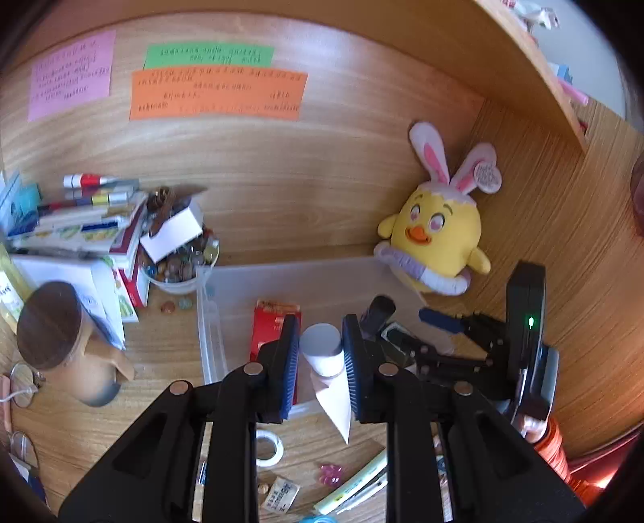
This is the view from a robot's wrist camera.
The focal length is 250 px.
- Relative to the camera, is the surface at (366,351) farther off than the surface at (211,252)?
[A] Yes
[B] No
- B
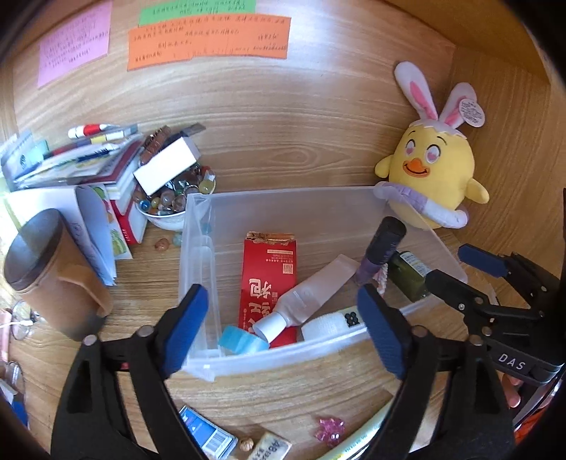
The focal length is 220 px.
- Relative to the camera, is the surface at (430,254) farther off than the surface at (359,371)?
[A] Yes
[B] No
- A
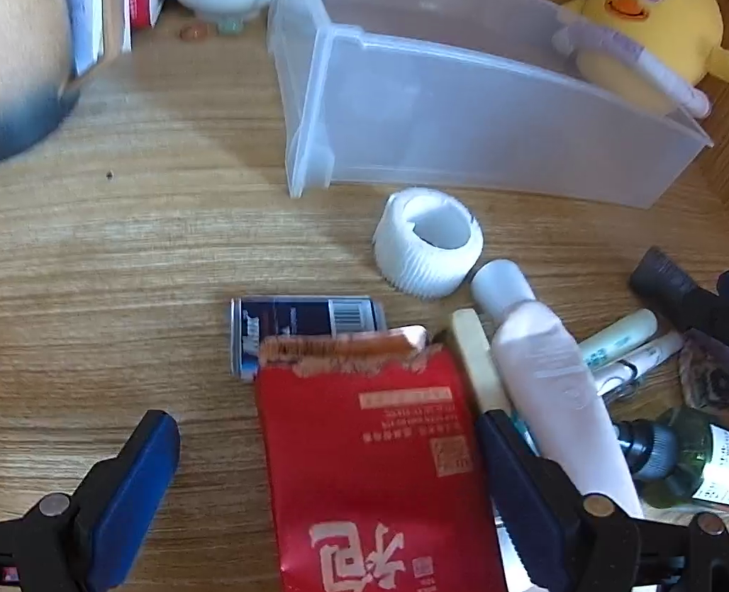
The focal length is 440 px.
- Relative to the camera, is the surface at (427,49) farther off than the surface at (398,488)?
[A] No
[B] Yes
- B
